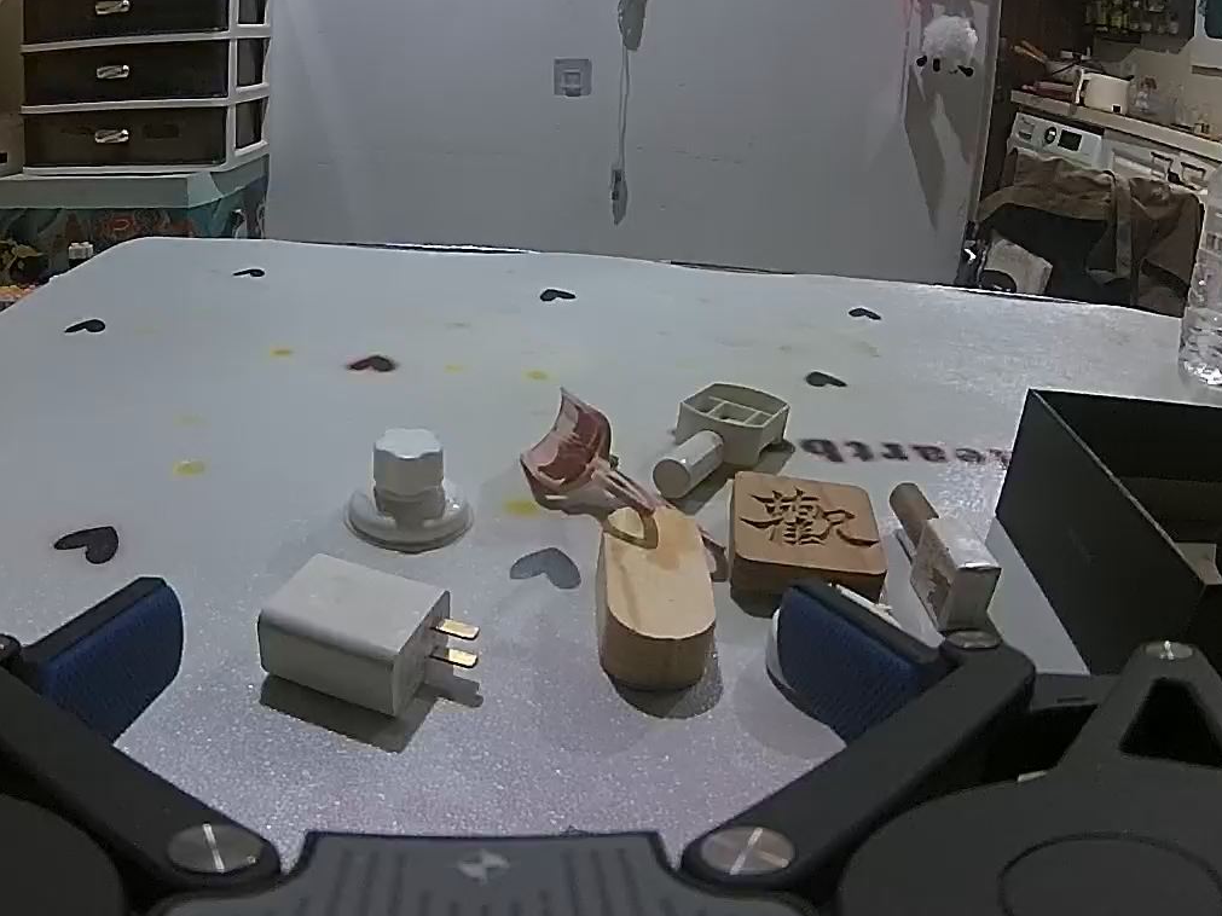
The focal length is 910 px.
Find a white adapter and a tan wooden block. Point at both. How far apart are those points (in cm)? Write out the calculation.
White adapter: at (351, 632), depth ≈ 27.8 cm
Tan wooden block: at (794, 528), depth ≈ 35.9 cm
Offset across the image ≈ 17.3 cm
Depth offset = 35.9 - 27.8 = 8.1 cm
Straight-line distance = √(offset across the image² + depth offset²) = √(17.3² + 8.1²) = 19.1 cm
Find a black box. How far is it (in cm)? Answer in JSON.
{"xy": [1123, 550], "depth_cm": 27.8}
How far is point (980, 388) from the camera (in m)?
0.560
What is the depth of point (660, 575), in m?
0.321
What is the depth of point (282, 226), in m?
1.424
